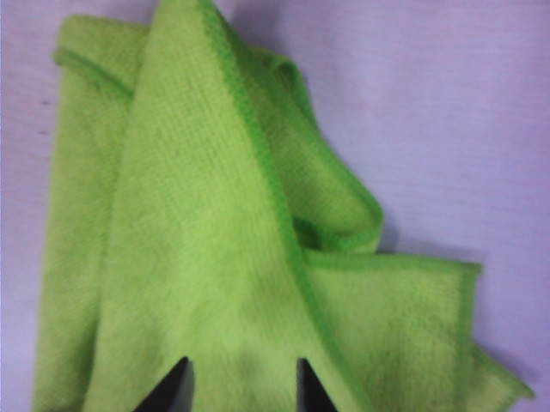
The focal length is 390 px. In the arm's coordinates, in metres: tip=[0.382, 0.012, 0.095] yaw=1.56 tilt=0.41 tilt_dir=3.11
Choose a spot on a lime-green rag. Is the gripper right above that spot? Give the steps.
Lime-green rag: at (215, 257)
Spot straight below the gripper: (254, 304)
Offset right in the picture ≈ -0.014 m
Offset up in the picture ≈ 0.016 m
Picture right, in the arm's axes = (cos(yaw), sin(yaw)) = (cos(1.56), sin(1.56)) = (0.011, 1.000)
Picture up, in the arm's axes = (-sin(yaw), cos(yaw)) = (-1.000, 0.011)
Move = offset right × picture right + offset up × picture up = -0.014 × (0.011, 1.000) + 0.016 × (-1.000, 0.011) = (-0.016, -0.014) m
Target = tip + move = (0.382, 0.012) + (-0.016, -0.014) = (0.366, -0.002) m
Length of the move = √((-0.016)² + (-0.014)²) = 0.021 m
Lined up (within 0.02 m)? 0.021 ≥ 0.02, so no
